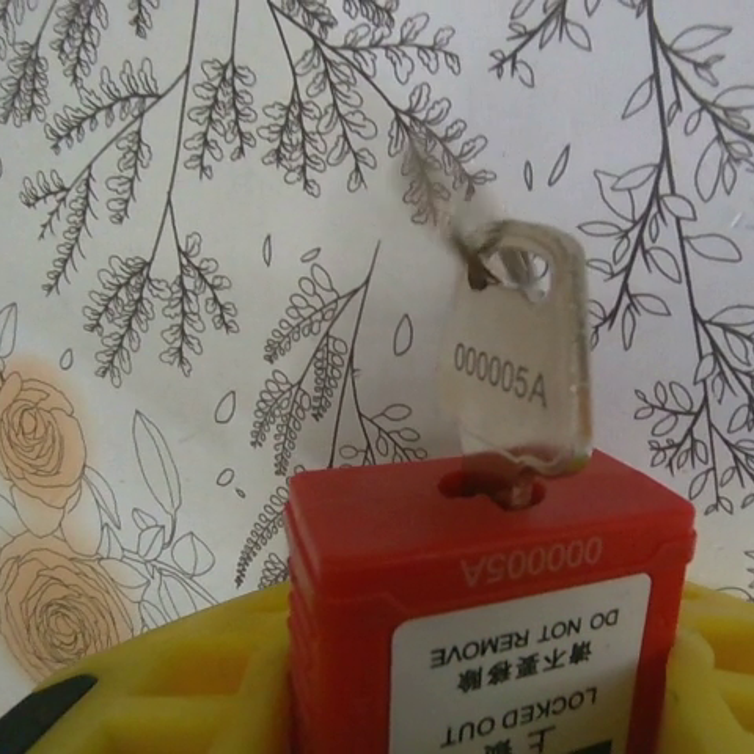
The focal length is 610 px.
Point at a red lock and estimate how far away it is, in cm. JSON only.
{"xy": [461, 624], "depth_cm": 5.1}
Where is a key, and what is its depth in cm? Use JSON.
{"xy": [503, 415], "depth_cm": 6.7}
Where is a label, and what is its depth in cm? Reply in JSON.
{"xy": [531, 674], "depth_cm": 5.6}
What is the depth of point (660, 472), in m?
0.089
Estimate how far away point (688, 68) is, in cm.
7.9
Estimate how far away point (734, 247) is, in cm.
8.1
